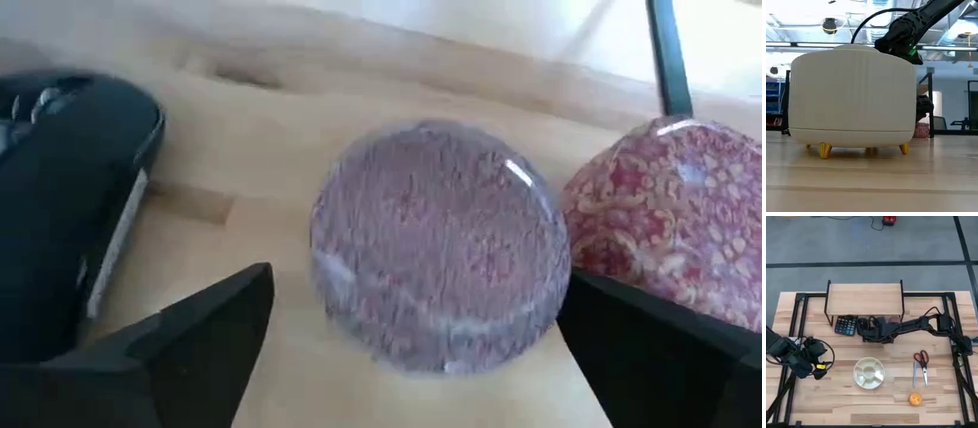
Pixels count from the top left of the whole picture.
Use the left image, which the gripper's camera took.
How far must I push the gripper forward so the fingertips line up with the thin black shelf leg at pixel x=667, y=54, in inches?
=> 3.9in more.
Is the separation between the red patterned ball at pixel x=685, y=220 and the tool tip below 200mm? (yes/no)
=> Yes.
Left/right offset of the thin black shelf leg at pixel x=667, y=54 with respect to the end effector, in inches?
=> Should be 4.9in right.
